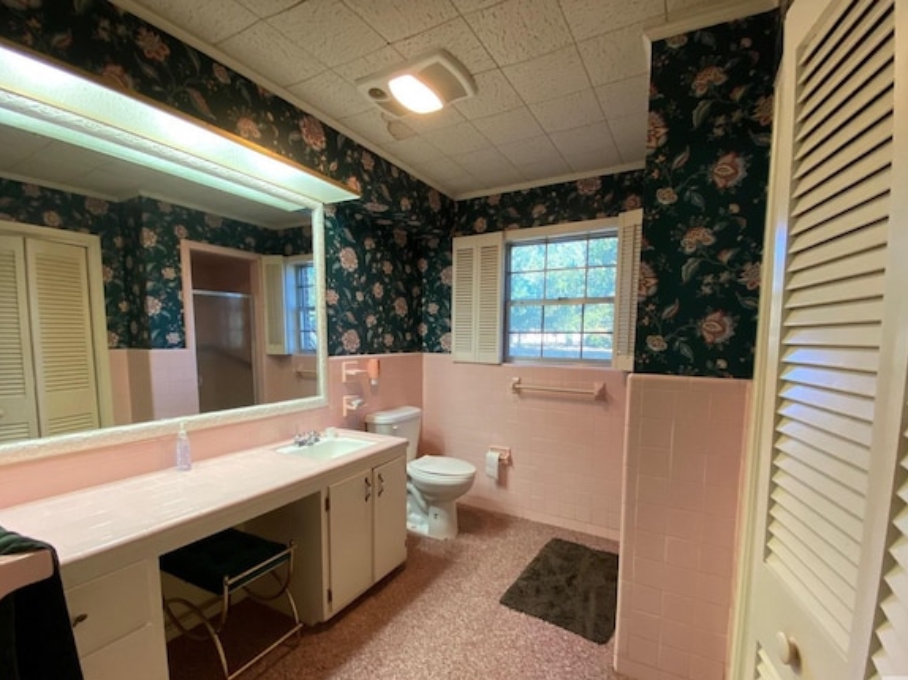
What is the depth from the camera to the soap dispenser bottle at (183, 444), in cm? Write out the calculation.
Edge pixels: (181, 423), (184, 470)
Physical size across the line of sight: about 20.2 cm
Apparent size = sqrt((184 - 181)^2 + (470 - 423)^2) = 47 px
Focal length: about 400 px
Depth = focal length * physical size / apparent size = 400 * 20.2 / 47 = 171.9 cm
